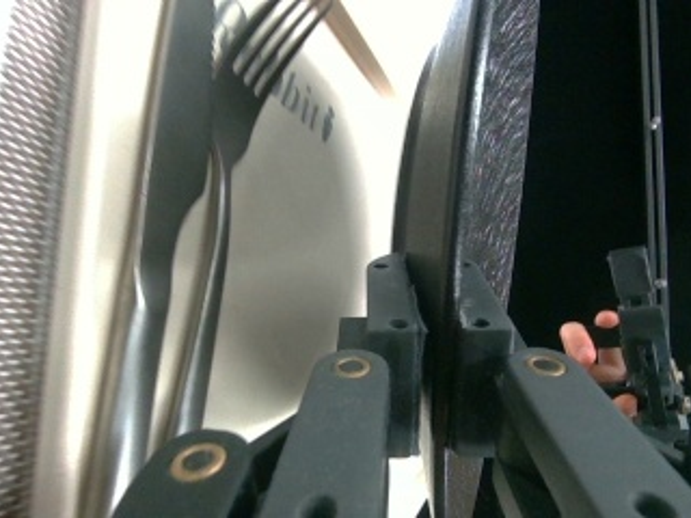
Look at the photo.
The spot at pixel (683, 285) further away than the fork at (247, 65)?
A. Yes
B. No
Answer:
A.
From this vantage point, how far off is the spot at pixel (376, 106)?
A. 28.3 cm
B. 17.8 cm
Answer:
A.
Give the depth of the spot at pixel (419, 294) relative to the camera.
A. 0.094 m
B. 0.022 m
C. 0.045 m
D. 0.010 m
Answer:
A.
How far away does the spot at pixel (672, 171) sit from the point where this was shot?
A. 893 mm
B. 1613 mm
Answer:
A.
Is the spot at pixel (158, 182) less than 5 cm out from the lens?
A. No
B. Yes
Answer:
A.
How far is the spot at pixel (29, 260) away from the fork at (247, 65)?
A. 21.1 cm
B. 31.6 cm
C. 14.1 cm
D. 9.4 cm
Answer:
D.
